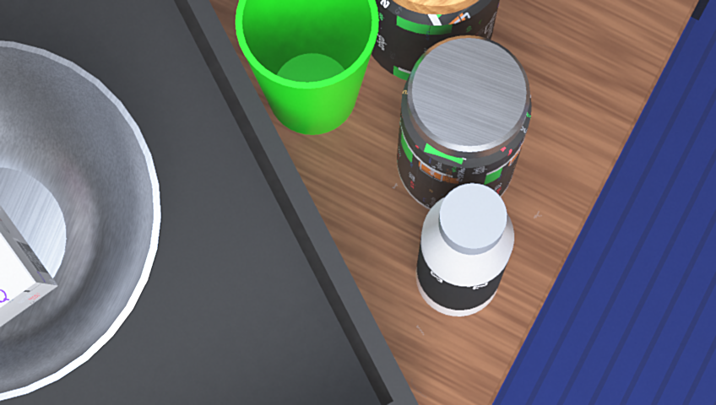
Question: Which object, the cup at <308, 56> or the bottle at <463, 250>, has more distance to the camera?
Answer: the cup

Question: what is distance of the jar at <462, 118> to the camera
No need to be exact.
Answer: about 781 mm

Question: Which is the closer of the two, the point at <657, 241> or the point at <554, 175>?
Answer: the point at <554, 175>

